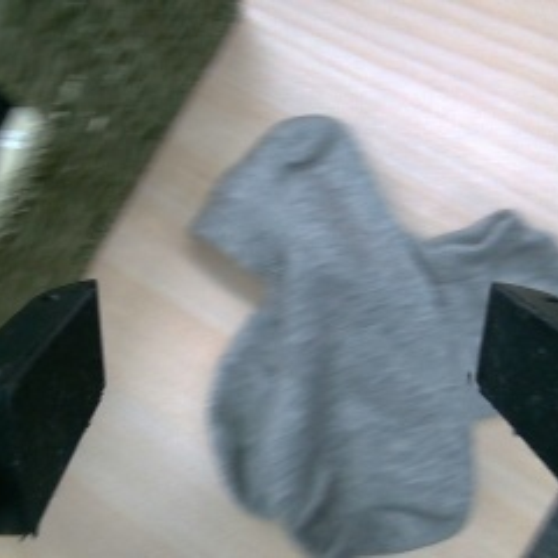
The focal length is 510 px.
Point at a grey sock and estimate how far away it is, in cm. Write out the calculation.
Location: (347, 349)
Edge pixels: (256, 513), (404, 226)
Span in pixels = √((404 − 256)² + (513 − 226)²) = 323 px
Actual span ≈ 12.1 cm
Depth = focal length × actual span ÷ span in pixels = 510 × 12.1 ÷ 323 = 19.1 cm
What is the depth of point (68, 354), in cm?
8.0
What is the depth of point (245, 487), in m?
0.191
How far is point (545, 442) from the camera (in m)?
0.079
